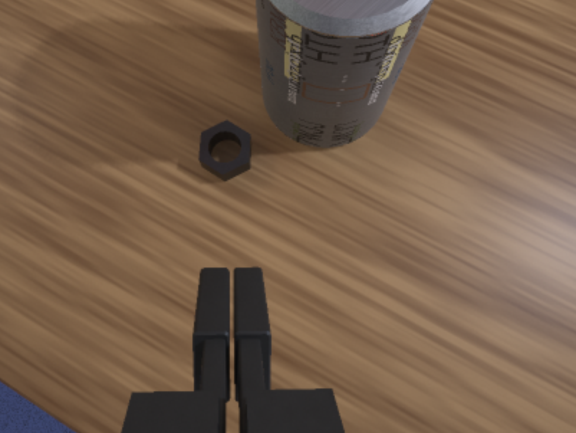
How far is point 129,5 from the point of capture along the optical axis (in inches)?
12.35

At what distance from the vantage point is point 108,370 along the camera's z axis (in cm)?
27.3

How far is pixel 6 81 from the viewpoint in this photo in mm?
303

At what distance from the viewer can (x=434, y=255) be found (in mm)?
287

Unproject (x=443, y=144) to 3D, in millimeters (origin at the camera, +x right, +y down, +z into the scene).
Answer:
(80, -38, 299)

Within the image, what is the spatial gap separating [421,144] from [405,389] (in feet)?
0.396

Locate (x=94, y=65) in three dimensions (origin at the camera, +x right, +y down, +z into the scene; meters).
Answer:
(-0.110, -0.085, 0.306)

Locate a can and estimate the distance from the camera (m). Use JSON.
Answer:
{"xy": [341, 0], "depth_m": 0.180}

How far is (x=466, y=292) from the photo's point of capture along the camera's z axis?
0.931 ft

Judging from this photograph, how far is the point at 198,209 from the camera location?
0.951 feet

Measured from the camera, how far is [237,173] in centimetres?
29.0

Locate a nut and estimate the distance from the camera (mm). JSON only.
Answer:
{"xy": [223, 135], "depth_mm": 291}

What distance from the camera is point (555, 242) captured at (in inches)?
11.40
